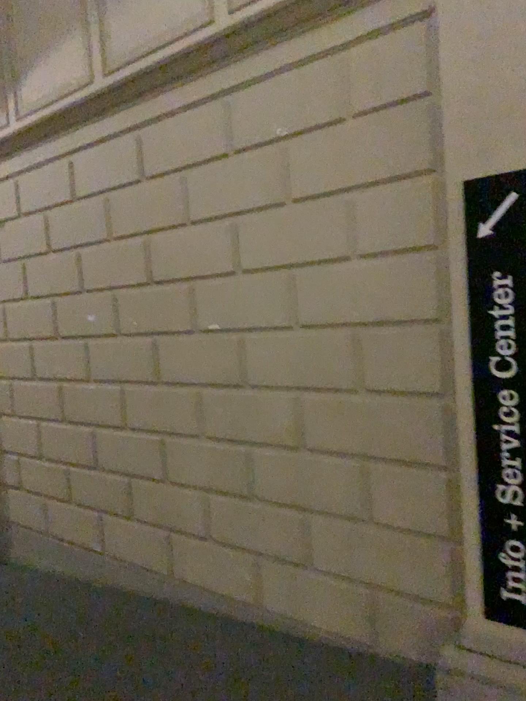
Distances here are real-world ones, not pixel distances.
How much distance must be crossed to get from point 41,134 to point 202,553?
2.84m

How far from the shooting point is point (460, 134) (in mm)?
1938

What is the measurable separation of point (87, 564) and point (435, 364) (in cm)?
284

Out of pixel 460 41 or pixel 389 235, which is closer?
pixel 460 41

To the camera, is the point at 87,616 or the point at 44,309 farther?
the point at 44,309

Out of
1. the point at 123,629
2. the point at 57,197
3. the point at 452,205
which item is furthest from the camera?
the point at 57,197

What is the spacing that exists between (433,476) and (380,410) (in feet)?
1.07

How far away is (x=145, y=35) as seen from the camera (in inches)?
123

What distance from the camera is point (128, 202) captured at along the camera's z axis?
332 centimetres

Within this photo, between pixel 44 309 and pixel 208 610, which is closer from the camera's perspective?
pixel 208 610

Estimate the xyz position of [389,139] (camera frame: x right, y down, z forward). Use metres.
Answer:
(0.50, -0.80, 2.28)

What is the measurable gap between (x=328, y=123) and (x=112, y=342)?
1.85m

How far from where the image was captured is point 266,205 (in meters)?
2.69

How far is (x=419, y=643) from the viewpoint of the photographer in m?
2.36

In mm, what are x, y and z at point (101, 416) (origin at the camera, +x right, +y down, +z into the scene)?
(-1008, 461, 3654)

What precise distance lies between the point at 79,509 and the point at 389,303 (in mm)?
2671

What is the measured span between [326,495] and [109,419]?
1596 mm

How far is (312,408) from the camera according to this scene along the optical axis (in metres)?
2.62

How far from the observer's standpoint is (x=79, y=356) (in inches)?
148

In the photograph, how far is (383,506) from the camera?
2.42m

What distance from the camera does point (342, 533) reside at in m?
2.56

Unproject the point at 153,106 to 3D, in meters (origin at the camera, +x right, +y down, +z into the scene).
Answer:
(-0.58, -1.27, 3.14)

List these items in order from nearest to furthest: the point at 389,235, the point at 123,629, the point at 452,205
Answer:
the point at 452,205
the point at 389,235
the point at 123,629
